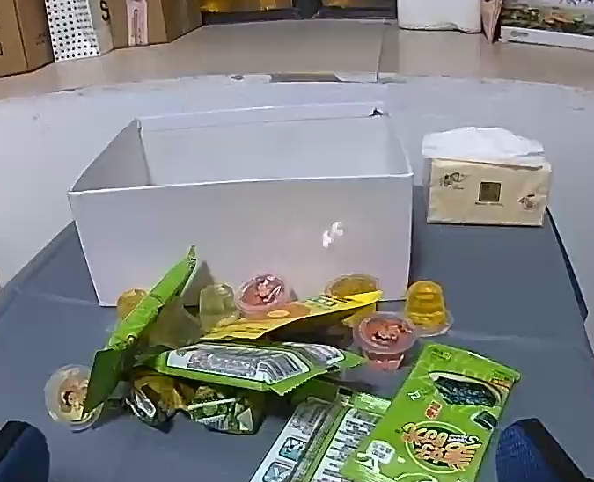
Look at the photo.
depth of the spot at pixel <570, 18> (inches) = 32.4
depth of the spot at pixel <546, 191> (inches) = 21.0
depth of the spot at pixel <289, 404> (inches) = 14.6
depth of the spot at pixel <524, 50> (inches) = 31.7
depth of the spot at pixel <371, 362> (inches) = 15.5
depth of the spot at pixel <167, 449> (inches) = 13.3
viewer distance to the spot at pixel <223, 434> (inches) = 13.8
